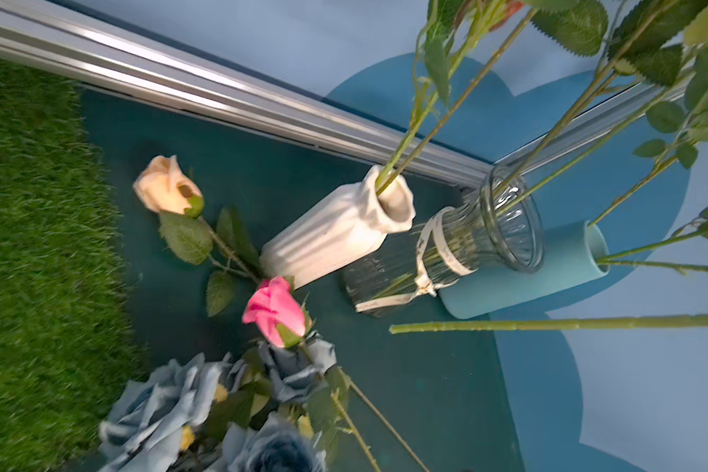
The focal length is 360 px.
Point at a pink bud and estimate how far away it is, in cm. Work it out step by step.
Location: (276, 309)
Opposite edges: (254, 293), (305, 334)
Apparent size = sqrt((305 - 254)**2 + (334 - 293)**2) = 65 px
Physical size ~ 5.3 cm
Distance = focal length * physical size / apparent size = 360 * 5.3 / 65 = 29.4 cm
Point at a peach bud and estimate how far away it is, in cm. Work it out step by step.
Location: (166, 186)
Opposite edges: (147, 208), (188, 178)
Apparent size = sqrt((188 - 147)**2 + (208 - 178)**2) = 51 px
Physical size ~ 4.3 cm
Distance = focal length * physical size / apparent size = 360 * 4.3 / 51 = 30.4 cm
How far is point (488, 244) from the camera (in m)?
0.309
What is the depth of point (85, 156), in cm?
29.5
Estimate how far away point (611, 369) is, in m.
0.557
